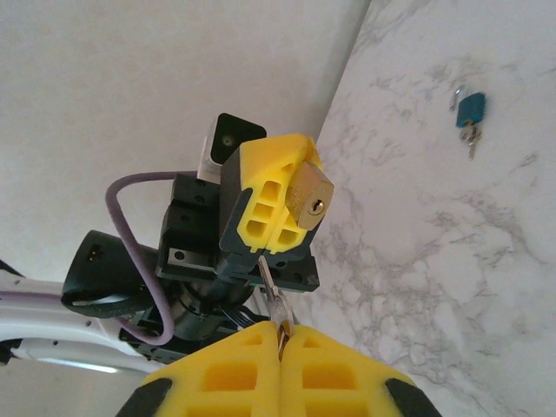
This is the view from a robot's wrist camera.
Who is nearer to the camera, the spot at pixel (123, 194) or the marble desk at (434, 244)?
The marble desk at (434, 244)
What's the distance to the spot at pixel (370, 314) from the camera position?
35.9 centimetres
Depth estimate for the spot at pixel (261, 47), please.
68.7 centimetres
What's the camera's distance to the brass padlock at (312, 198)?
14.6 centimetres
Find the depth of the blue padlock at (471, 108).
30.1 centimetres
whether the spot at pixel (357, 86) is farther from the viewer than the spot at pixel (402, 142)
(yes/no)
Yes
So how far away from us is the spot at pixel (428, 327) in this picture?
28.3 centimetres
